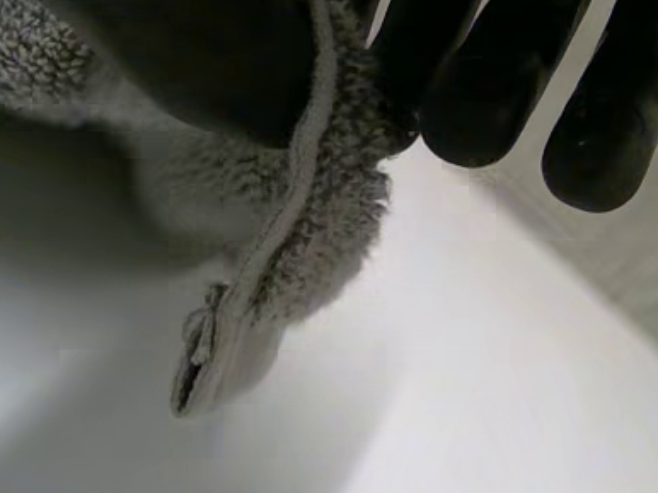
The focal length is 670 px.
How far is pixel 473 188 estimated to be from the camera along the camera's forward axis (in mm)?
646

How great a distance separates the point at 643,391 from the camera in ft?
1.782

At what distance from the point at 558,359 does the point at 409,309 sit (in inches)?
5.98

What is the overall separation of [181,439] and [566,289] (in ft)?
1.517

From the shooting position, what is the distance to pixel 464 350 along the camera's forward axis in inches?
15.56

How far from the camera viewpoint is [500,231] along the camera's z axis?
606 millimetres

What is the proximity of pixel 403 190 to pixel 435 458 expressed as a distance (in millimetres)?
260

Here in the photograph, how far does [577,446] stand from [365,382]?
16.8 centimetres

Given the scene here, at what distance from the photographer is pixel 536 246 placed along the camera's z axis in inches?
25.16

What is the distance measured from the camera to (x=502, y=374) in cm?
40.4

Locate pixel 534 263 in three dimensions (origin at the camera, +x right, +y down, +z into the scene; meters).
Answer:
(0.186, 0.015, 0.598)

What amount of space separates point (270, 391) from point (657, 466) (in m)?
0.325

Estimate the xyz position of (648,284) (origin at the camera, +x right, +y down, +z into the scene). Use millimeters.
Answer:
(313, 37, 638)

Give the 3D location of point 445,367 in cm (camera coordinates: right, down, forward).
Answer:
(6.4, 6.6, 36.8)

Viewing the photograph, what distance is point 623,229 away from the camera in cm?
63.1

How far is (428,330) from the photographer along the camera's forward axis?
385 millimetres

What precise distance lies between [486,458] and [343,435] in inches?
3.62

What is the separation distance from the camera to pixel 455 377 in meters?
0.367
